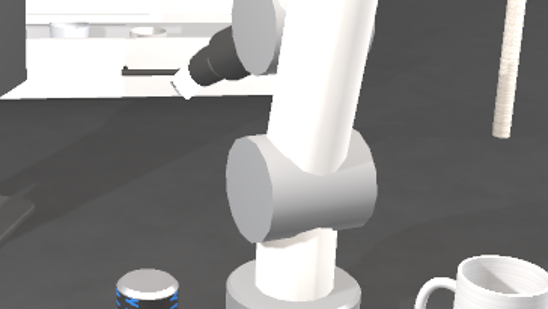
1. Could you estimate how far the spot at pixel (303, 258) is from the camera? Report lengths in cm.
The photo places the spot at pixel (303, 258) at a depth of 108.7 cm.
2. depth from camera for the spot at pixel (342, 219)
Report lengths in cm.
In camera coordinates, the spot at pixel (342, 219) has a depth of 108.1 cm.
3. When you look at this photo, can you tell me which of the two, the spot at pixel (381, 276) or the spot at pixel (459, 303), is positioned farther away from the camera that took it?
As for the spot at pixel (381, 276) and the spot at pixel (459, 303), the farther away is the spot at pixel (381, 276).
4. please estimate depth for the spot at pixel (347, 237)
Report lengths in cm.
The spot at pixel (347, 237) is at a depth of 135.0 cm.
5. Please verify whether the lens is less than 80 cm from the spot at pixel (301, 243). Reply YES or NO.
NO
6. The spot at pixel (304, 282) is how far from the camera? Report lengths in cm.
In this image, the depth of the spot at pixel (304, 282) is roughly 109.7 cm.
